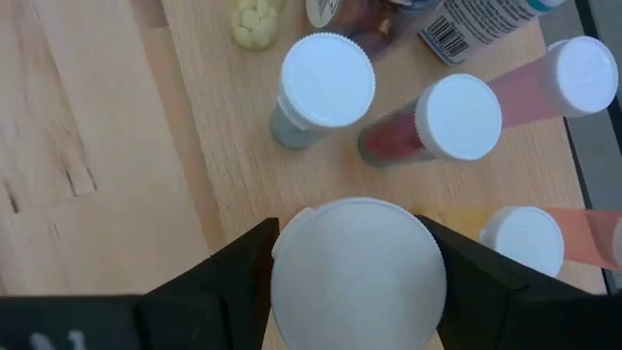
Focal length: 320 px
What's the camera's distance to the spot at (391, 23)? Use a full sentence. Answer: The camera depth at the spot at (391, 23) is 10.0 centimeters.
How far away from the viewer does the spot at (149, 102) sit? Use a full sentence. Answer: The depth of the spot at (149, 102) is 17.4 centimeters.
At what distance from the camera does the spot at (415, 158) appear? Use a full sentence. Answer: The camera is separated from the spot at (415, 158) by 11.5 centimeters.
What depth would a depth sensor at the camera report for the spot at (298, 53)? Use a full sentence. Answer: The distance between the lens and the spot at (298, 53) is 8.4 centimeters.
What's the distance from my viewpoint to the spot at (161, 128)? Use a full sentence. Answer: From the lens, the spot at (161, 128) is about 17.5 centimeters away.
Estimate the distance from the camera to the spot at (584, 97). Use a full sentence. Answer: Seen from the camera, the spot at (584, 97) lies at a depth of 10.4 centimeters.
